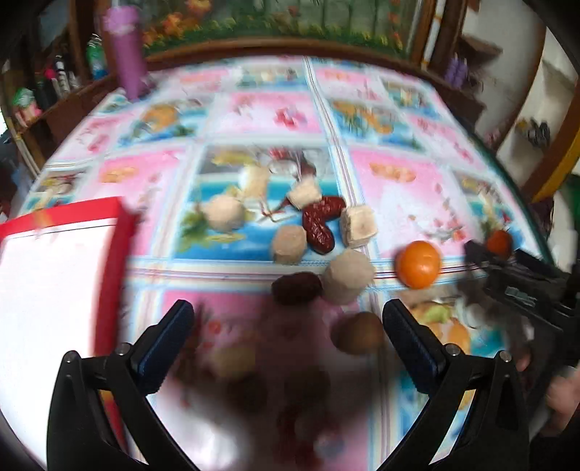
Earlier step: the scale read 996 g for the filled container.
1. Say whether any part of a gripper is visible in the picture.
Yes, it is.
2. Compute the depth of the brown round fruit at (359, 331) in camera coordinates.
0.107 m
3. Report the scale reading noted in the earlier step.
The scale read 996 g.
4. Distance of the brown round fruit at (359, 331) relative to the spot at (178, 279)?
0.112 m
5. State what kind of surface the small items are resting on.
They are on a table with a colorful, glossy patterned covering.
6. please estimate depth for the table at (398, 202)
0.178 m
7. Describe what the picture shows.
Black gripper fingers reach over a table with a colorful patterned cover, where small nuts, dried red fruits and an orange fruit are scattered near a red-rimmed white tray.
